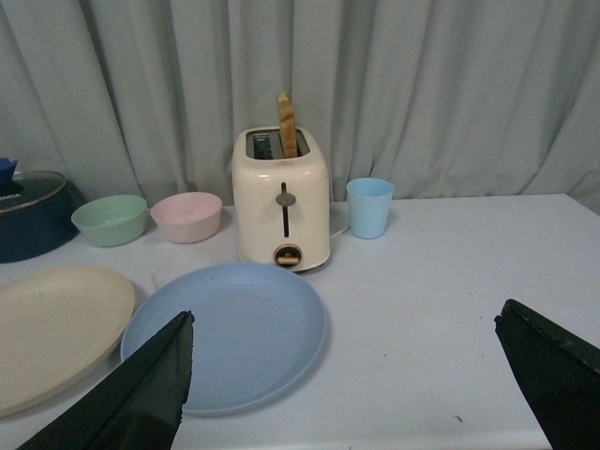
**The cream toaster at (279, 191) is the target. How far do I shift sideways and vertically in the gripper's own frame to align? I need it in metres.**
left: 0.04m; down: 0.12m

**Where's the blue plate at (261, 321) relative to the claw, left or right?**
left

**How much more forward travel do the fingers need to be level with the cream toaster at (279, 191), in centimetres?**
roughly 36cm

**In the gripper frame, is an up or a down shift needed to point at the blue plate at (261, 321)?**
down

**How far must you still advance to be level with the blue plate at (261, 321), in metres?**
roughly 0.27m

